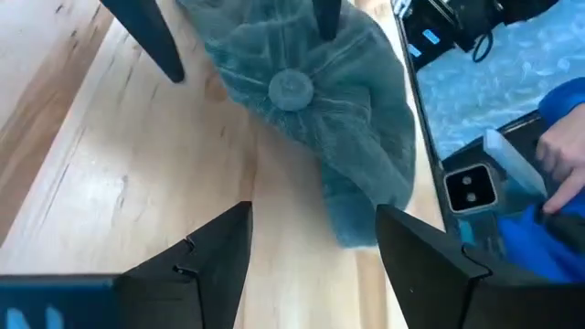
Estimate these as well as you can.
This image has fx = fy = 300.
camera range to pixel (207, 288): 6.1 centimeters
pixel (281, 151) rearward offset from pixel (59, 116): 8.4 centimeters
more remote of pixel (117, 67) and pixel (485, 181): pixel (485, 181)
